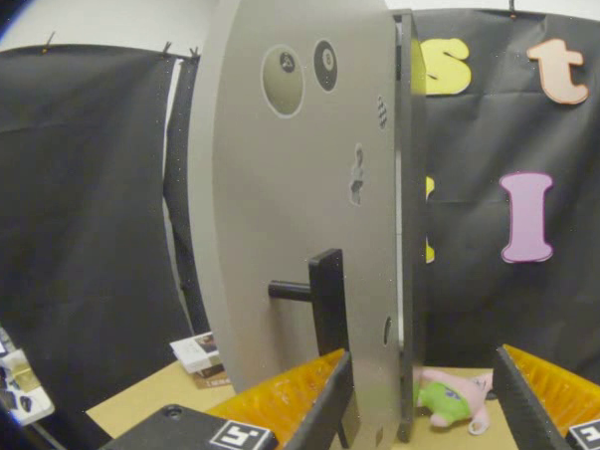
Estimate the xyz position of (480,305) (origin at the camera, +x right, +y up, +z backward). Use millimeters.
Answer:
(576, -308, -921)

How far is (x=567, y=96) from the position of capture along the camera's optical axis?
2.295 ft

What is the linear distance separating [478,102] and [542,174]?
13.54 inches

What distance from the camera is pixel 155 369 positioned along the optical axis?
125.0 cm

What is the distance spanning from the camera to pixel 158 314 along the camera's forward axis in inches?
51.93

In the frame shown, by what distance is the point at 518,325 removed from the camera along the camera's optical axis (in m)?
0.860

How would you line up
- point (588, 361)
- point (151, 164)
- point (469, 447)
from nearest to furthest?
point (469, 447) → point (588, 361) → point (151, 164)

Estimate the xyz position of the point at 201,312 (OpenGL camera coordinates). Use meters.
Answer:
(-0.470, -0.428, -1.393)

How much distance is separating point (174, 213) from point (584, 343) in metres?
1.751

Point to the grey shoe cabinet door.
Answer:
[293, 193]

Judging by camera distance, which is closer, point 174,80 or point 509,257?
point 509,257

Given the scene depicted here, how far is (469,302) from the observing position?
93.8 centimetres

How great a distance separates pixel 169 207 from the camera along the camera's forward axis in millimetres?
1428

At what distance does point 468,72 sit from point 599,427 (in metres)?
1.138

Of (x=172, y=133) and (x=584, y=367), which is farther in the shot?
(x=172, y=133)

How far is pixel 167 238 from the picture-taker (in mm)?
1406

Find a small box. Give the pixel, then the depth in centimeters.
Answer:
(200, 356), 87.1 centimeters

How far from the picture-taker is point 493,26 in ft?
2.612

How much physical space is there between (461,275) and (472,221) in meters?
0.207
